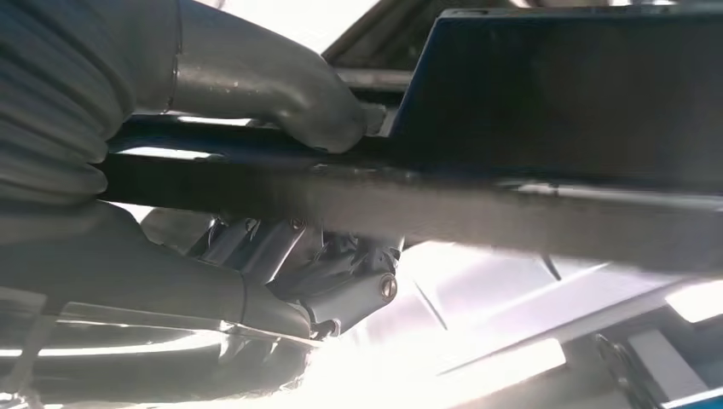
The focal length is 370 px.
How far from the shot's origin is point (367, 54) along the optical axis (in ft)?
2.113

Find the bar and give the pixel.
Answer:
(511, 213)

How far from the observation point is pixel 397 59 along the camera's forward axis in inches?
25.68
